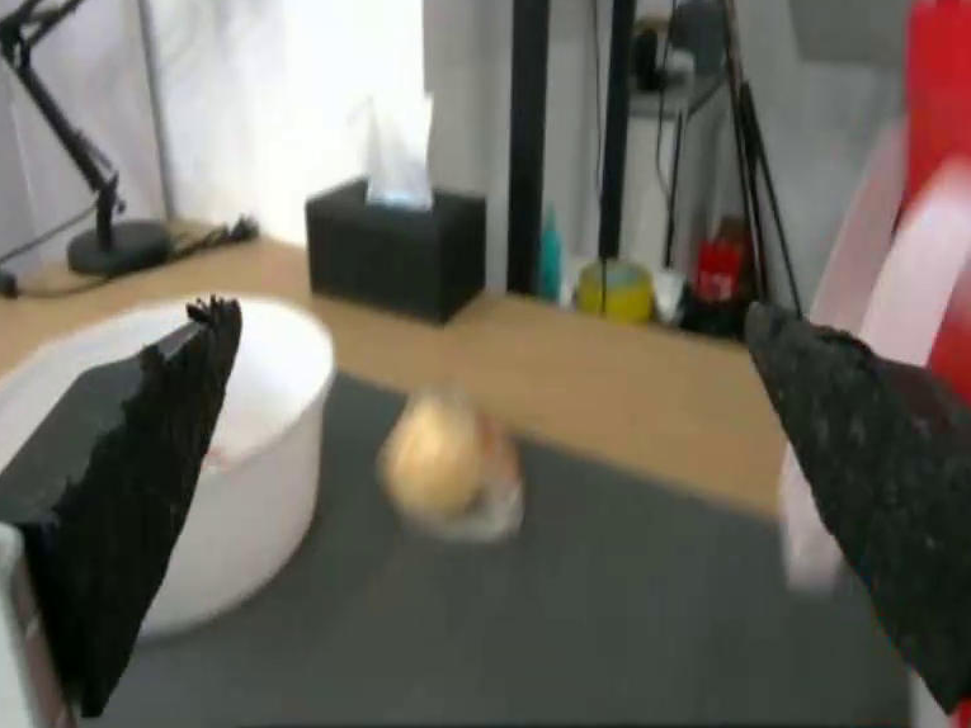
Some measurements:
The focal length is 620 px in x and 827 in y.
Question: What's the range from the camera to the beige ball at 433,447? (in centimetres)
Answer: 47cm, roughly.

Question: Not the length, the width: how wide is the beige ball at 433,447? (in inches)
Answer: Roughly 3in.

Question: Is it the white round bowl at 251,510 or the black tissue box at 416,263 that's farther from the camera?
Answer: It would be the black tissue box.

